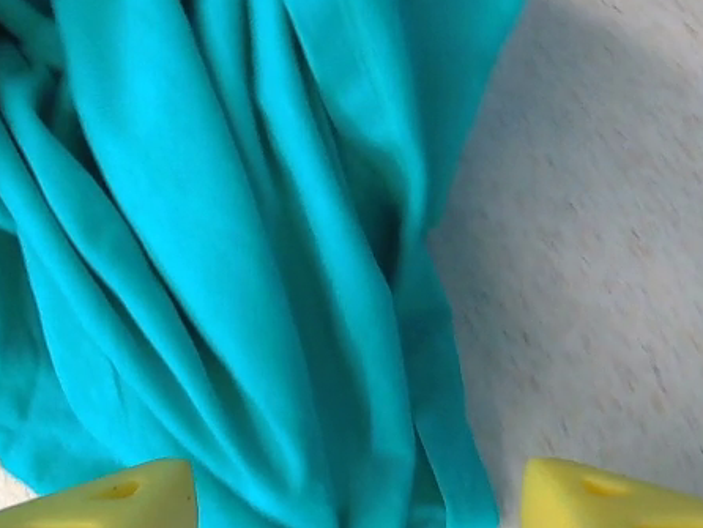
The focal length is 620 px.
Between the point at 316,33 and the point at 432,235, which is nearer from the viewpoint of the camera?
the point at 316,33

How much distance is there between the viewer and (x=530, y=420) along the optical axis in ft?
0.90

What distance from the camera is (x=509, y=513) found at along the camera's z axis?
0.26 m

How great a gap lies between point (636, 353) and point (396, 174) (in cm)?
17.6

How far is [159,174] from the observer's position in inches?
5.67

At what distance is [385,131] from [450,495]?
0.508 feet

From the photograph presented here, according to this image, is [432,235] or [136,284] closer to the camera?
[136,284]

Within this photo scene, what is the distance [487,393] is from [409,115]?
0.538 feet

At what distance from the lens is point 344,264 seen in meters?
0.17

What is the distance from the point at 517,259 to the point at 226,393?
7.42 inches

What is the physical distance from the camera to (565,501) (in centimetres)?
7.6

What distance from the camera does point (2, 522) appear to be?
0.07 m

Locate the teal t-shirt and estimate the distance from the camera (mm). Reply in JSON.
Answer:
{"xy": [188, 191], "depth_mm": 145}

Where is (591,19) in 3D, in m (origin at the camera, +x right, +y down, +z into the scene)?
(0.148, -0.151, 0.379)

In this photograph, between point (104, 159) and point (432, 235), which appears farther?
point (432, 235)

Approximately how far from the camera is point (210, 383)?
0.532 ft

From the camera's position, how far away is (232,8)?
0.461 ft

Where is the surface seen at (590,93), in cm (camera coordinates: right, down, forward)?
(13.7, -9.8, 35.3)
